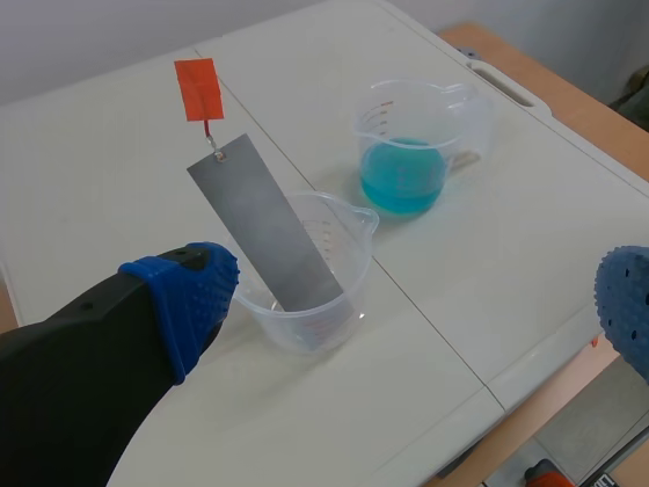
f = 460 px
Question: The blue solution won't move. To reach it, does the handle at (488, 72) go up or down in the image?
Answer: down

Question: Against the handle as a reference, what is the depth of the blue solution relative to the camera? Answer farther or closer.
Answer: closer

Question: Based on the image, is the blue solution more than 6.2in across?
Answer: no

